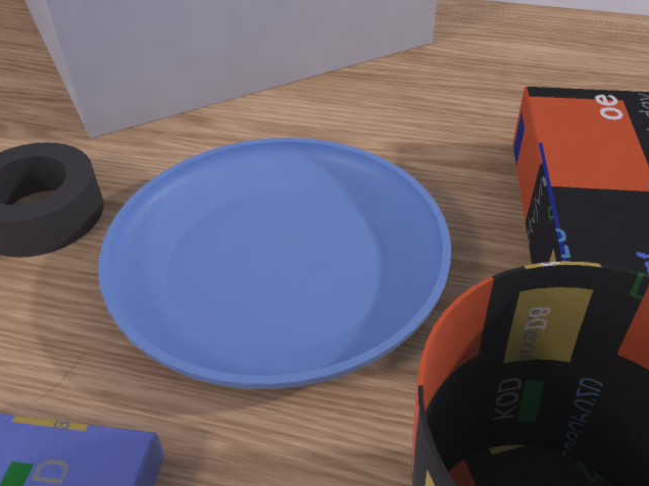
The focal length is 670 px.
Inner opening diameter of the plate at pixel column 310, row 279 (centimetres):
13
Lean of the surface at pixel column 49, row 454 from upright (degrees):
90
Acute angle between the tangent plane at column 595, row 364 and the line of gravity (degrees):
4
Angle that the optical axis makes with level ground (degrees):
44
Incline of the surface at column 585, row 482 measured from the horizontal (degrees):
0
